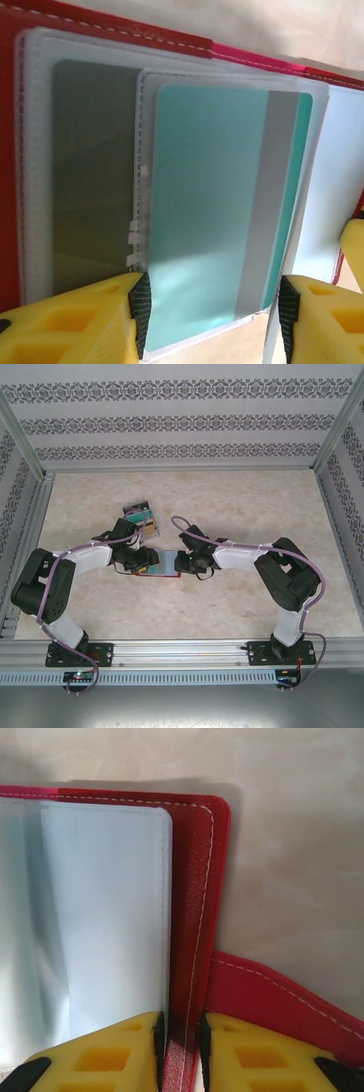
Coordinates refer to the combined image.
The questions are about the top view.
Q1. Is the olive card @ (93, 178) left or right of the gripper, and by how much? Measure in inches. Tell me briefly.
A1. 1.1 in to the left or so.

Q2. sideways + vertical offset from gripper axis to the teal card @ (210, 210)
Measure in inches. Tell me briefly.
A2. I'd say 0.1 in to the left and 0.8 in up.

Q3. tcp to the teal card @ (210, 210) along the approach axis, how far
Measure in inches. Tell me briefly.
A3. Still 0.5 in.

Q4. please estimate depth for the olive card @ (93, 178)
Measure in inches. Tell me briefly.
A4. About 3.0 in.

